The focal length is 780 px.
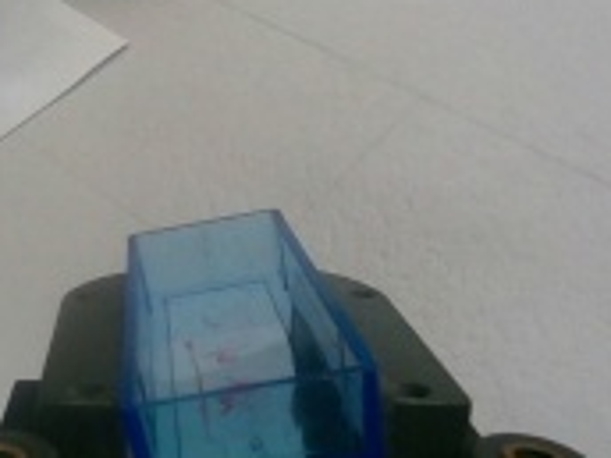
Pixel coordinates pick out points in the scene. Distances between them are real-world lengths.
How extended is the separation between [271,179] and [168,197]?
3.2cm

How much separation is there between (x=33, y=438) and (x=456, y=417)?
41 millimetres

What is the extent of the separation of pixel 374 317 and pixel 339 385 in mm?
21

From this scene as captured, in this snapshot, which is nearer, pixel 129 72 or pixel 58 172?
pixel 58 172

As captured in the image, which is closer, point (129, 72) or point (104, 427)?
point (104, 427)

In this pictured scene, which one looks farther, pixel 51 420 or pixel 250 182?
pixel 250 182

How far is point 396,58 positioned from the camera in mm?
272

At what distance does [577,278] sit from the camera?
219 millimetres

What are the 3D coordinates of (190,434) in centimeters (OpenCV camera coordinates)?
(-1.1, 2.0, 7.4)

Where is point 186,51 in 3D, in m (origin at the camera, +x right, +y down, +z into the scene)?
(-0.043, -0.063, 0.275)

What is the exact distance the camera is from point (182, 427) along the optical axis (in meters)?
0.074

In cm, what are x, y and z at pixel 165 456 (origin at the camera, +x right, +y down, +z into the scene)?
(-1.4, 2.2, 7.4)

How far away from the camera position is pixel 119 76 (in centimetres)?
26.8

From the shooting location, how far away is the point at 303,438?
0.075 m

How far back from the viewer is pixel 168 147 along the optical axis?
24.7 cm

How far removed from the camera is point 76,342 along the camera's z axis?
0.282 ft

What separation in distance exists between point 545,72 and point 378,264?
9.2 centimetres

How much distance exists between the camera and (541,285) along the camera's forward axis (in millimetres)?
218

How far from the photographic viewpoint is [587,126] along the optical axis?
0.253 m

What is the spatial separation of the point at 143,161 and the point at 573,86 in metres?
0.135

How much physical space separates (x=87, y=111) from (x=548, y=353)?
160 mm

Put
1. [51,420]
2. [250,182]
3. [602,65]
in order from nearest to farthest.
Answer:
[51,420] < [250,182] < [602,65]

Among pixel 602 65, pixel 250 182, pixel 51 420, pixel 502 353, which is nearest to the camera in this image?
pixel 51 420
